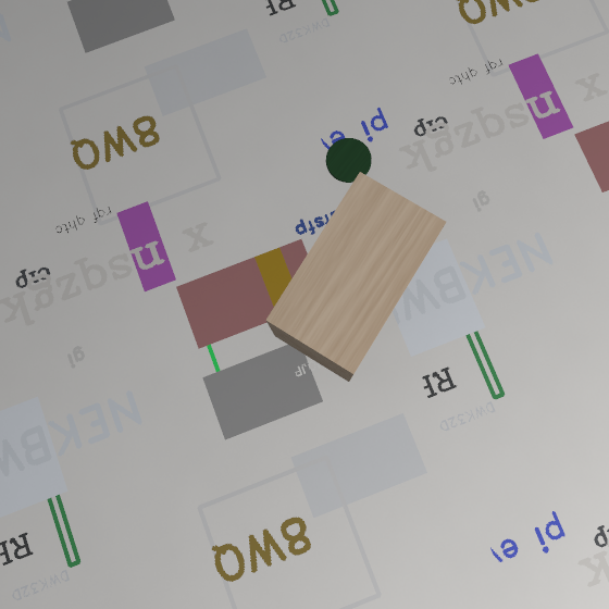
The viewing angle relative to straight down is 10°.
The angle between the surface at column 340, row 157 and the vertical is 90°.
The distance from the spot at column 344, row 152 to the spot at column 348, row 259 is 7 cm.
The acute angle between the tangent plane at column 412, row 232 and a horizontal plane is 0°.
